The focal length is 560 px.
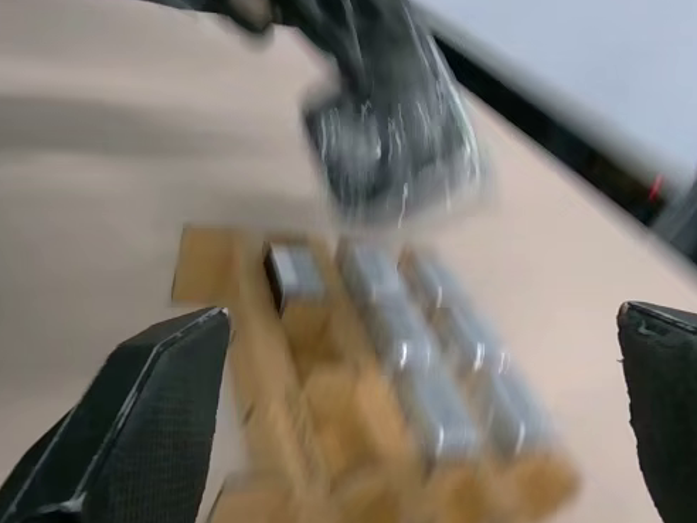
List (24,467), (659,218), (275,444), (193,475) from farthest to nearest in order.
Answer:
(659,218) > (275,444) > (193,475) > (24,467)

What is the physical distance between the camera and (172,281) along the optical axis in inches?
12.57

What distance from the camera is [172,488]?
0.074m

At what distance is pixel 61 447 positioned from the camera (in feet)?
0.198

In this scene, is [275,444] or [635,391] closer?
[635,391]

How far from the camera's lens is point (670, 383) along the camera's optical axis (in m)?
0.078

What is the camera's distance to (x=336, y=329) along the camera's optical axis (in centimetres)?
27.4

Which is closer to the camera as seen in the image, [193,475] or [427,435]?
[193,475]

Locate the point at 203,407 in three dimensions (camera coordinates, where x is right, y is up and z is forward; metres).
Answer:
(-0.023, -0.023, 0.088)

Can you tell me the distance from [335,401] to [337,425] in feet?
0.035

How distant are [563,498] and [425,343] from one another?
0.310 ft

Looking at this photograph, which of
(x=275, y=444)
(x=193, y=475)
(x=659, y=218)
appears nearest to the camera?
(x=193, y=475)

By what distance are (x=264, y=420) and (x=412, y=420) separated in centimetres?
6.6

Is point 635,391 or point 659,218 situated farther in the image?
point 659,218

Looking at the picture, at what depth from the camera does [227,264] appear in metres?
0.294

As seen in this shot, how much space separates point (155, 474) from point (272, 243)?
0.774 ft

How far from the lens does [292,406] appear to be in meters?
0.233

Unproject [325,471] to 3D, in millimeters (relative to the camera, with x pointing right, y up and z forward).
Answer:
(-9, -82, 215)

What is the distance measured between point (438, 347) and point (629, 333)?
0.629 feet

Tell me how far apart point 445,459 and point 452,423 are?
18 millimetres

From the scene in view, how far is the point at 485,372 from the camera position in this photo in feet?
0.935

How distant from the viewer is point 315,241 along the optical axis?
316 mm

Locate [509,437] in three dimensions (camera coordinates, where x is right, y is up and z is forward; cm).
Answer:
(7.6, -8.4, 26.1)
